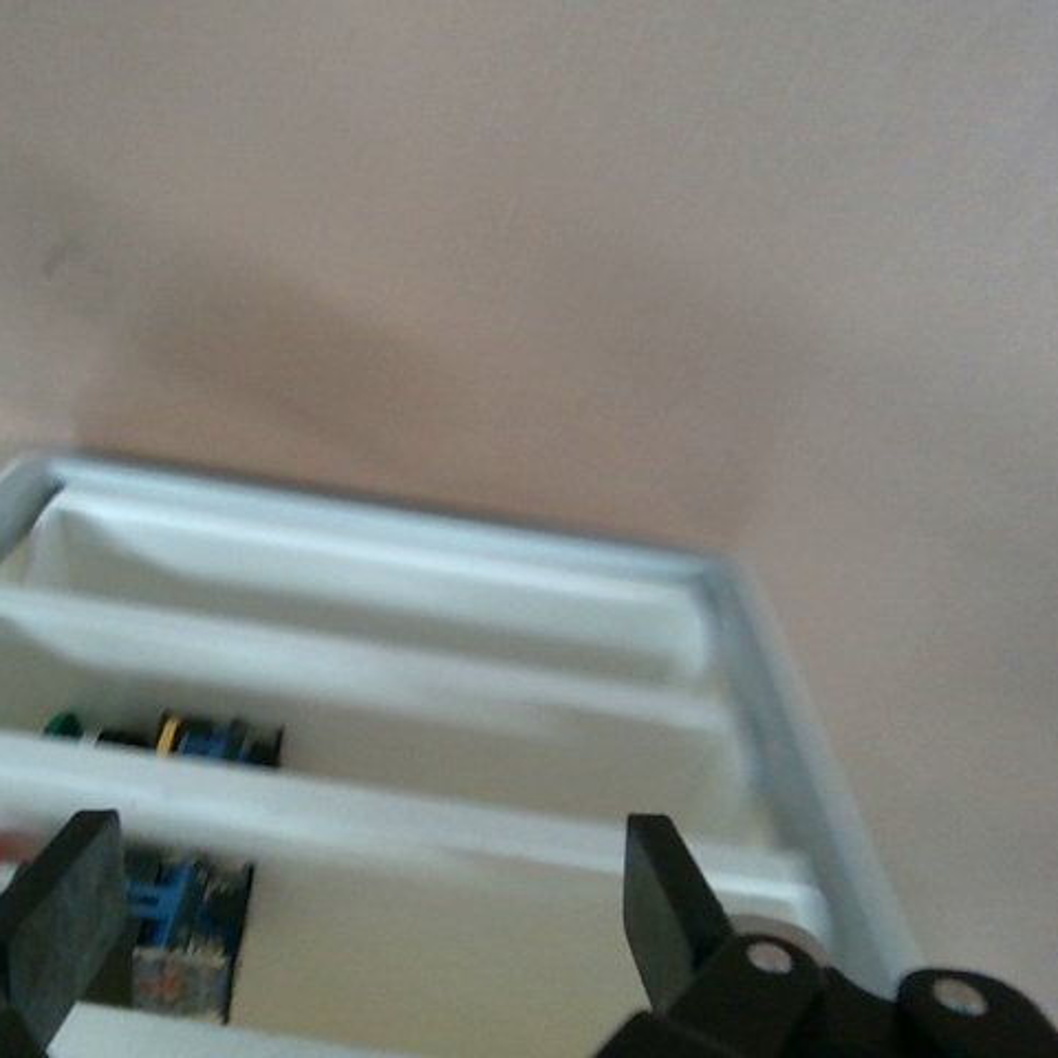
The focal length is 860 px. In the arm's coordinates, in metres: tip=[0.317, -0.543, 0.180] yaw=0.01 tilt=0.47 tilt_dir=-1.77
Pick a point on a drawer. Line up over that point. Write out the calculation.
Drawer: at (375, 796)
Spot straight below the gripper: (447, 446)
Gap right in the image ≈ -0.007 m
Gap up in the image ≈ -0.027 m
Image right, in the arm's axes = (cos(yaw), sin(yaw)) = (cos(0.01), sin(0.01)) = (1.000, 0.010)
Image up, in the arm's axes = (-sin(yaw), cos(yaw)) = (-0.010, 1.000)
Move = gap right × image right + gap up × image up = -0.007 × (1.000, 0.010) + (-0.027) × (-0.010, 1.000) = (-0.007, -0.027) m
New position = tip + move = (0.317, -0.543) + (-0.007, -0.027) = (0.310, -0.570) m
Distance to move = √((-0.007)² + (-0.027)²) = 0.028 m
Lined up before the move (within 0.02 m)? 0.028 ≥ 0.02, so no
